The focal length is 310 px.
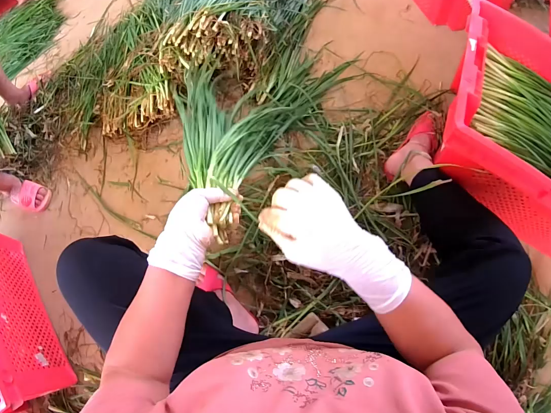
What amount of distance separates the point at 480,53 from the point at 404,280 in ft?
1.661

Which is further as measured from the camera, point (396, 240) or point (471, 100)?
point (396, 240)

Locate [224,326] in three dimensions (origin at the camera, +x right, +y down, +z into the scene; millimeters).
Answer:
(-93, 230, 563)

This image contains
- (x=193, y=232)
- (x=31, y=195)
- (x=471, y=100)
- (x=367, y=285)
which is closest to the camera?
(x=367, y=285)

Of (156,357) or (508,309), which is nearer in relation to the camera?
(156,357)

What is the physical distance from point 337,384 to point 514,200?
557 millimetres

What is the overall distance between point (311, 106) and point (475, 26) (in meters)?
0.483

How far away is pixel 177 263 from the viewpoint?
0.360 m

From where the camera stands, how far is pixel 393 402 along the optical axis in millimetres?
218

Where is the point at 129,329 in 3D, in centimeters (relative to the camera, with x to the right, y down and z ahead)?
(-16.9, 15.1, 32.4)

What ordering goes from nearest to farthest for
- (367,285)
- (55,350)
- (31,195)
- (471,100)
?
(367,285)
(471,100)
(55,350)
(31,195)

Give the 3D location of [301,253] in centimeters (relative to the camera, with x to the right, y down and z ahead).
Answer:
(2.7, 4.9, 32.3)

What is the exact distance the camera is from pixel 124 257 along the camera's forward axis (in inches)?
17.50

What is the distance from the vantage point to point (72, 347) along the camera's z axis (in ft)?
2.315

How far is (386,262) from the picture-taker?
0.319m

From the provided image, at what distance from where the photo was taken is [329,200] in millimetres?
337

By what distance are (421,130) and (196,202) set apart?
1.897 feet

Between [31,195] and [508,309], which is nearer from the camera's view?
[508,309]

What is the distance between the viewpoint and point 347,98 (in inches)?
32.42

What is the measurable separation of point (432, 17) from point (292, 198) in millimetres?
965

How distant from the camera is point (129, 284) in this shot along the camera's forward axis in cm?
43.2

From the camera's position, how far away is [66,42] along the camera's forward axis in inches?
40.55

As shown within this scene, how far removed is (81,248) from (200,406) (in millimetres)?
329
